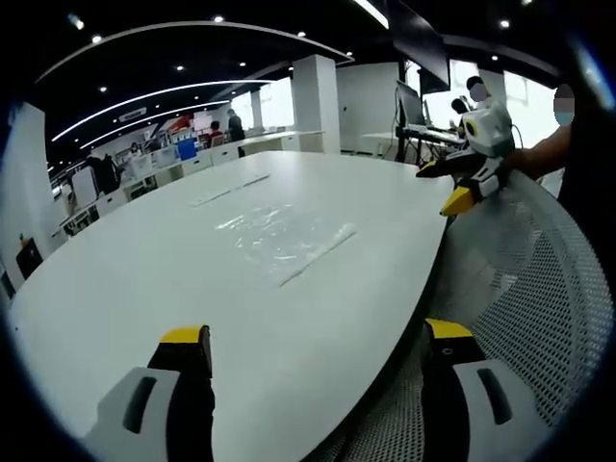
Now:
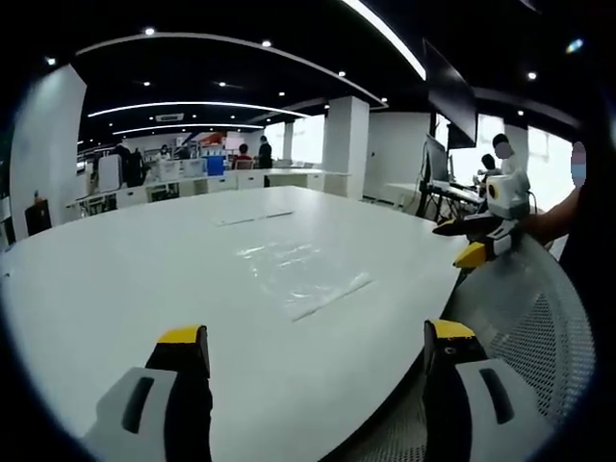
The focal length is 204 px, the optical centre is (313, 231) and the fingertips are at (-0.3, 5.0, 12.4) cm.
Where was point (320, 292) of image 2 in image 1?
[305, 250]
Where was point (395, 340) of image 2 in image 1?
[389, 291]
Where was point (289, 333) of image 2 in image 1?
[278, 300]
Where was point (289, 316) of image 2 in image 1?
[275, 281]
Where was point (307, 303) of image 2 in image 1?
[292, 264]
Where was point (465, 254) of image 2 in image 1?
[451, 202]
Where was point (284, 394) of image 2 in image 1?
[282, 367]
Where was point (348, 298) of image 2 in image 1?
[335, 253]
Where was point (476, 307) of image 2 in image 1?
[471, 248]
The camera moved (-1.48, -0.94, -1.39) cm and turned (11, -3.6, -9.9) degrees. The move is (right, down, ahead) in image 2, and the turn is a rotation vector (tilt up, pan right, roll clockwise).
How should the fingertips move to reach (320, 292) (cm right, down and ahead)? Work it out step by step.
Match in image 1: (305, 250)
Lens distortion: small
With the camera's turn undone = (305, 250) rotated by (-11, 3.6, 9.9) degrees = (311, 290)
Shift in x = 311 - 320 = -9 px, too small to triangulate
Depth by eye ≈ 31.4 cm
Right of the camera ≈ 1.2 cm
Down from the camera ≈ 9.7 cm
Offset = (right, down, depth) - fingertips = (1.2, 9.7, 31.4) - (-0.3, 5.0, 12.4) = (1.5, 4.7, 19.0) cm
Between the fingers? no
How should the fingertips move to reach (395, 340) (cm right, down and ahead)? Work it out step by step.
Match in image 1: (389, 291)
Lens distortion: too large to triangulate
Depth by eye ≈ 21.7 cm
Right of the camera ≈ 10.3 cm
Down from the camera ≈ 13.8 cm
Offset = (right, down, depth) - fingertips = (10.3, 13.8, 21.7) - (-0.3, 5.0, 12.4) = (10.6, 8.8, 9.3) cm
Between the fingers? no
